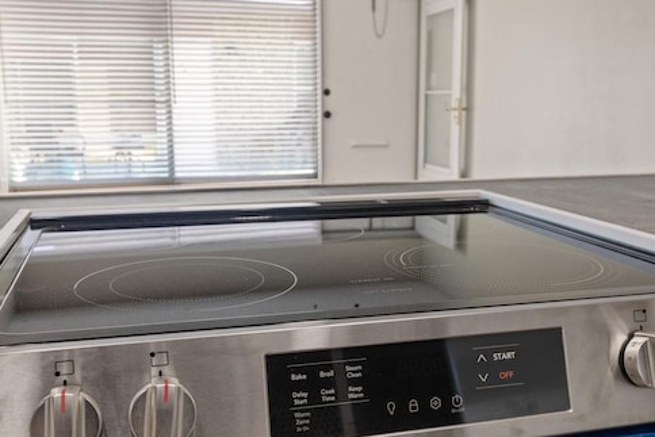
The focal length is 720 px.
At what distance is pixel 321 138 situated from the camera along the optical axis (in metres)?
5.09

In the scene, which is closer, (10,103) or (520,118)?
(520,118)

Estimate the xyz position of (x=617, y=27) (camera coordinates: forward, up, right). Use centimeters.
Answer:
(298, 79, 120)

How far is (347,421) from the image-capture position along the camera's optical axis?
612 mm

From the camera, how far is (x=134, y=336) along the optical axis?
0.59m

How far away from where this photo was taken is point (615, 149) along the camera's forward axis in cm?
300

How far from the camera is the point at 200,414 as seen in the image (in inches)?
22.9

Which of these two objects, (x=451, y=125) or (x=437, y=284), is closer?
(x=437, y=284)

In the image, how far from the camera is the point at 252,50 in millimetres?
4941

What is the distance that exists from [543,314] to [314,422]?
24cm

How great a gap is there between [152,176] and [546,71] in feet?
8.84

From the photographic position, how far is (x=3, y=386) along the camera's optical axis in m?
0.55

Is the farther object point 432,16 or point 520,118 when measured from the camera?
point 432,16

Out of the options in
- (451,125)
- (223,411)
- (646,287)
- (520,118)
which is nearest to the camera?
(223,411)

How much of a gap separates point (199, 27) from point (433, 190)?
3866 millimetres

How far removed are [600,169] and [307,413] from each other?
2.81 meters

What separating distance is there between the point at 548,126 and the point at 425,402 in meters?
3.15

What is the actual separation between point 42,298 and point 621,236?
2.30 ft

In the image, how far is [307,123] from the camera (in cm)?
510

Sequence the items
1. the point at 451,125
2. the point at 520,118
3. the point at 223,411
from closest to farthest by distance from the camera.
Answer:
1. the point at 223,411
2. the point at 520,118
3. the point at 451,125

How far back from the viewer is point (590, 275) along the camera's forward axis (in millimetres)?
790

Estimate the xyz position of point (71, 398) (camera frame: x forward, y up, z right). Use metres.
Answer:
(0.54, -0.13, -0.19)

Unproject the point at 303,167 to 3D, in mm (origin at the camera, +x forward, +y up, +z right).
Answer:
(5161, 368, -169)
